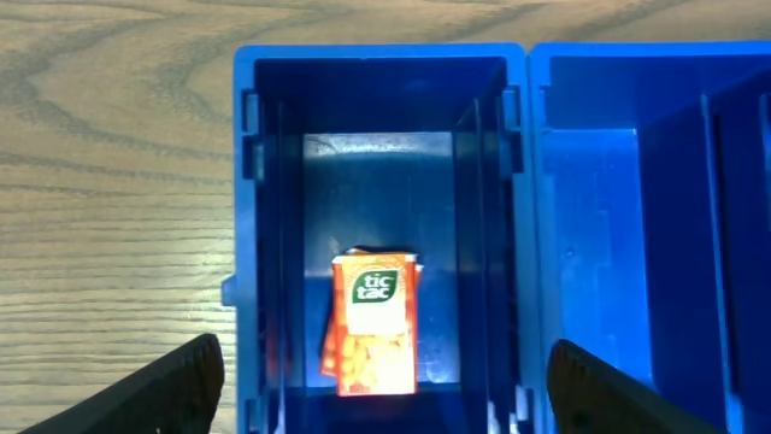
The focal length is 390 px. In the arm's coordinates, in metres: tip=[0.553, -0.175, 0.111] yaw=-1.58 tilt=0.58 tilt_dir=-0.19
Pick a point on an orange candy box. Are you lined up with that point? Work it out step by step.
Orange candy box: pixel (375, 324)
Spot straight below the gripper: (370, 322)
Gap right in the picture ≈ 0.002 m
Gap up in the picture ≈ -0.001 m
Picture right, in the arm's axes = (cos(yaw), sin(yaw)) = (cos(-1.58), sin(-1.58)) = (-0.009, -1.000)
Picture up, in the arm's axes = (-sin(yaw), cos(yaw)) = (1.000, -0.009)
Move = gap right * picture right + gap up * picture up = 0.002 * (-0.009, -1.000) + (-0.001) * (1.000, -0.009) = (-0.001, -0.002) m
New position = tip + move = (0.553, -0.175) + (-0.001, -0.002) = (0.552, -0.177) m
Length of the move = sqrt((-0.001)^2 + (-0.002)^2) = 0.002 m
Lined up (within 0.02 m)? 0.002 < 0.02, so yes
